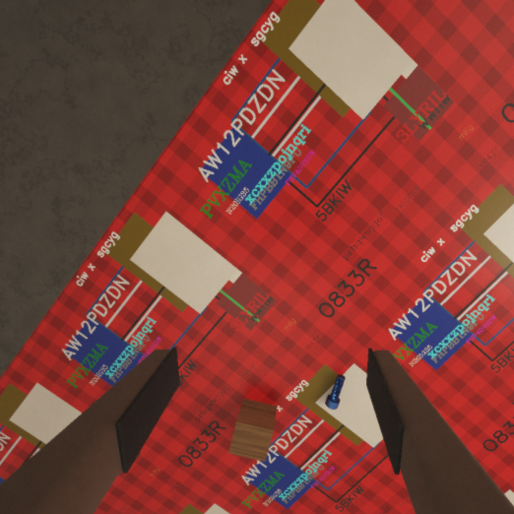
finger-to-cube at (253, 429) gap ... 11.5 centimeters
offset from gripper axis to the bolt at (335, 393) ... right by 3.4 centimeters; down by 7.4 centimeters
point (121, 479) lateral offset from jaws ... left by 12.6 centimeters
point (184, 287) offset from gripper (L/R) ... left by 6.6 centimeters
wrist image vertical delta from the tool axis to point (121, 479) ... down by 15.4 centimeters
